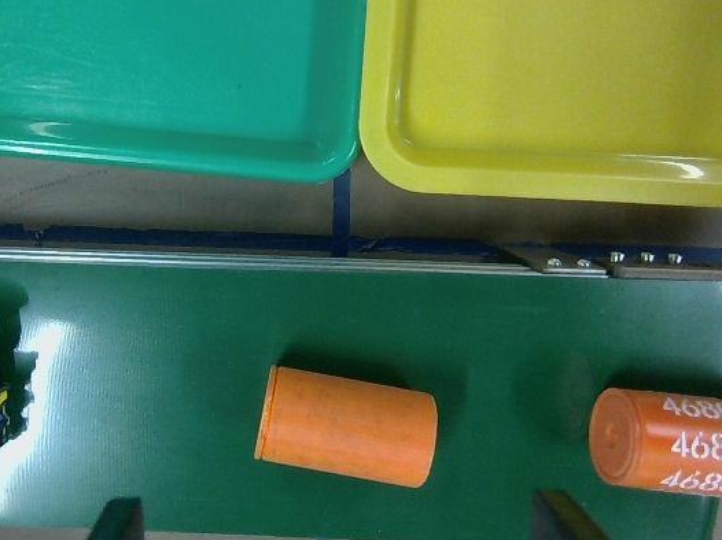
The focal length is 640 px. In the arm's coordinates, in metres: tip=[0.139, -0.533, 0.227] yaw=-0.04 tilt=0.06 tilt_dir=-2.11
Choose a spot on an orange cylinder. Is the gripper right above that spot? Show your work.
Orange cylinder: at (327, 422)
Going straight down, the gripper lands at: (319, 342)
Offset right in the picture ≈ 0.003 m
Offset up in the picture ≈ -0.032 m
Picture right, in the arm's axes = (cos(yaw), sin(yaw)) = (cos(-0.04), sin(-0.04)) = (0.999, -0.040)
Picture up, in the arm's axes = (-sin(yaw), cos(yaw)) = (0.040, 0.999)
Move = offset right × picture right + offset up × picture up = 0.003 × (0.999, -0.040) + (-0.032) × (0.040, 0.999) = (0.002, -0.032) m
Goal = tip + move = (0.139, -0.533) + (0.002, -0.032) = (0.141, -0.565) m
Length of the move = √(0.002² + (-0.032)²) = 0.032 m
Lined up (within 0.02 m)? 0.032 ≥ 0.02, so no
